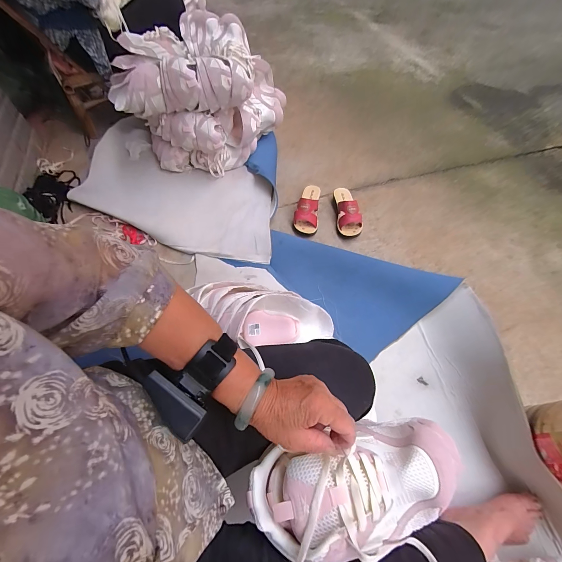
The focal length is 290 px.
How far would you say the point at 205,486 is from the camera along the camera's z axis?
11.94 inches

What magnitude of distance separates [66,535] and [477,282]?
3.552 feet

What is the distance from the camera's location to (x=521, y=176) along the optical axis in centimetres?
124.4

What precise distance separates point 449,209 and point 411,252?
0.284 metres

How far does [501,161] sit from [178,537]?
168.1cm

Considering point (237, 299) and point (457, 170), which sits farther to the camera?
point (457, 170)

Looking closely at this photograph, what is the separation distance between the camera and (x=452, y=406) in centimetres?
71.0

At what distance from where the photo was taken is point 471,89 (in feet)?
5.379

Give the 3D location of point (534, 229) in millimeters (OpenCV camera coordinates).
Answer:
(928, -188, 1056)

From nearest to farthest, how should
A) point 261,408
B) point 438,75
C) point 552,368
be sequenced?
point 261,408, point 552,368, point 438,75

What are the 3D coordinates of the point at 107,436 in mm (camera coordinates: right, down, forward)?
(-111, 100, 185)

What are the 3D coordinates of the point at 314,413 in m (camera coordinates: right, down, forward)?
(0.032, 0.126, 0.275)

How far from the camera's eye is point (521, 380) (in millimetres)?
750

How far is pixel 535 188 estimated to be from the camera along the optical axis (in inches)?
47.37

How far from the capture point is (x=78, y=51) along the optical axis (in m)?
1.066

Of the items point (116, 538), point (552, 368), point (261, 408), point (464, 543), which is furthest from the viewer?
point (552, 368)

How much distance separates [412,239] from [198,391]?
0.932 m

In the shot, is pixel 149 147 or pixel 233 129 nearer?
pixel 233 129

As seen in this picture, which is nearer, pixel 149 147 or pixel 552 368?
pixel 552 368

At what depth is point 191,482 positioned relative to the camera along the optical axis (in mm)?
281

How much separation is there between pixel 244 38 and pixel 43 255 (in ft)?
3.777

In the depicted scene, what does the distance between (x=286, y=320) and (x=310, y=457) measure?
1.038 ft

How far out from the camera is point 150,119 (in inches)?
40.23
